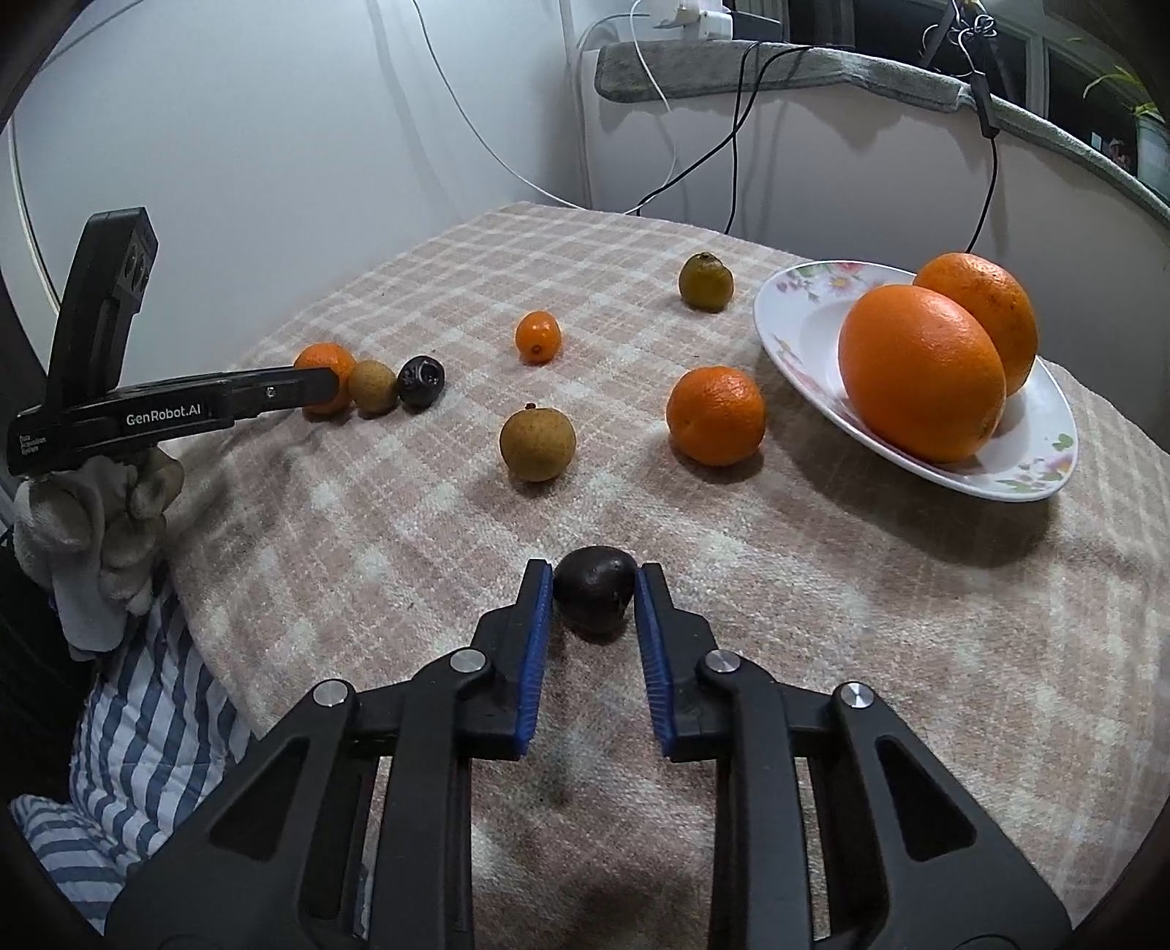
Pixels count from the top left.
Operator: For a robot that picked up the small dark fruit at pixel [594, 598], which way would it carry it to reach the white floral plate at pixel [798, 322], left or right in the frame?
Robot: right
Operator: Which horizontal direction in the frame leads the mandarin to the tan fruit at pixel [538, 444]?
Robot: left
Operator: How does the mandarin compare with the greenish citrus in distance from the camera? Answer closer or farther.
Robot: closer
